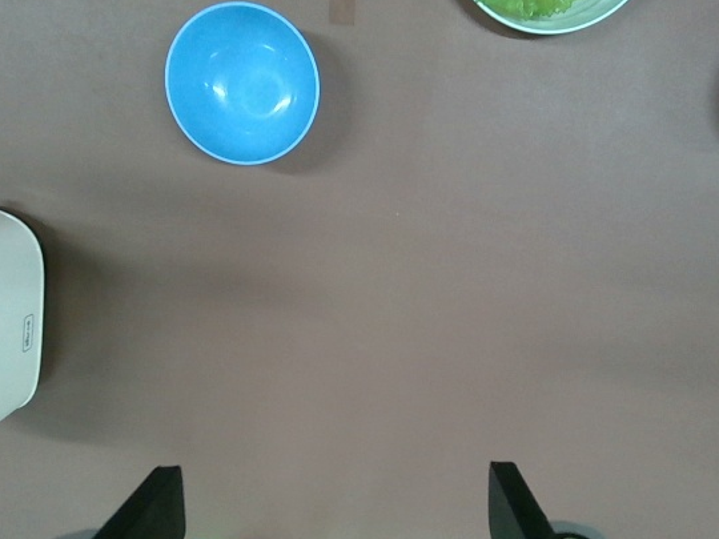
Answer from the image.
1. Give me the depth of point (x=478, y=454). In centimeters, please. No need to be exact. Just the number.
61
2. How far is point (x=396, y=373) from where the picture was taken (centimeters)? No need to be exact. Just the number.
59
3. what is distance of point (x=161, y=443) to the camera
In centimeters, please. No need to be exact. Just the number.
62
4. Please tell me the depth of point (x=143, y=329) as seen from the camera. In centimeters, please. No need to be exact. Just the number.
58
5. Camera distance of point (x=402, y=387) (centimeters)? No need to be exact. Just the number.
59
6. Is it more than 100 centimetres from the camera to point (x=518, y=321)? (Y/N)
N
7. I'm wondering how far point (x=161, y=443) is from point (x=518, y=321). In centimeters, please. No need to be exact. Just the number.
44
